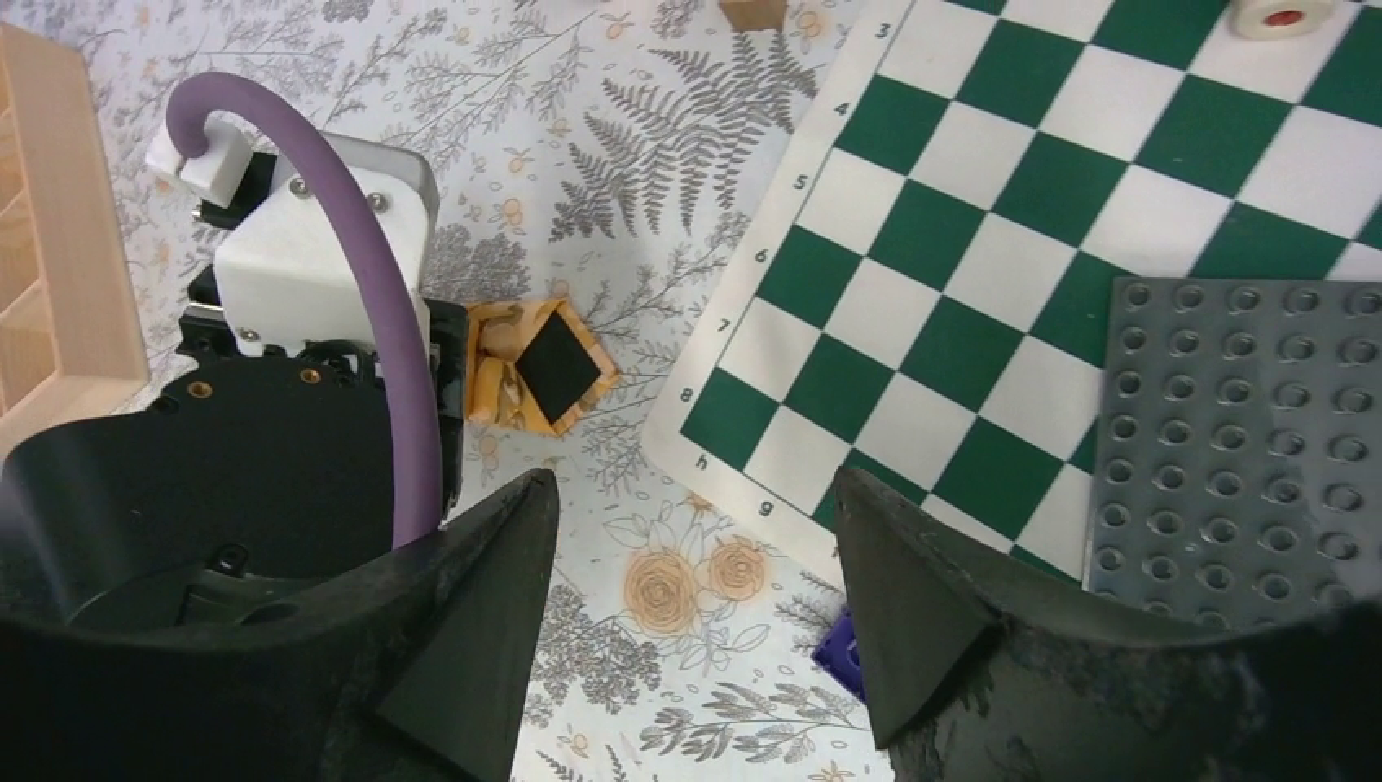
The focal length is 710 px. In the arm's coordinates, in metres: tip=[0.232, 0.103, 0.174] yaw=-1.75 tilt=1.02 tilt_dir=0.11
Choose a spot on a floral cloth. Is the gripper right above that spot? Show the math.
Floral cloth: at (597, 114)
Where the gripper would land: (868, 470)
Offset right in the image ≈ -0.138 m
Offset up in the image ≈ 0.187 m
Image right, in the arm's axes = (cos(yaw), sin(yaw)) = (cos(-1.75), sin(-1.75)) = (-0.178, -0.984)
Image up, in the arm's axes = (-sin(yaw), cos(yaw)) = (0.984, -0.178)
Move = offset right * image right + offset up * image up = -0.138 * (-0.178, -0.984) + 0.187 * (0.984, -0.178) = (0.209, 0.103) m
Target = tip + move = (0.232, 0.103) + (0.209, 0.103) = (0.441, 0.206) m
Distance to move = sqrt(0.209^2 + 0.103^2) = 0.233 m
Lined up (within 0.02 m)? 0.233 >= 0.02, so no
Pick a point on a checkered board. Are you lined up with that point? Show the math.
Checkered board: at (1048, 147)
Where the gripper would land: (868, 470)
Offset right in the image ≈ 0.075 m
Offset up in the image ≈ 0.128 m
Image right, in the arm's axes = (cos(yaw), sin(yaw)) = (cos(-1.75), sin(-1.75)) = (-0.178, -0.984)
Image up, in the arm's axes = (-sin(yaw), cos(yaw)) = (0.984, -0.178)
Move = offset right * image right + offset up * image up = 0.075 * (-0.178, -0.984) + 0.128 * (0.984, -0.178) = (0.113, -0.097) m
Target = tip + move = (0.232, 0.103) + (0.113, -0.097) = (0.345, 0.006) m
Distance to move = sqrt(0.113^2 + (-0.097)^2) = 0.149 m
Lined up (within 0.02 m)? 0.149 >= 0.02, so no
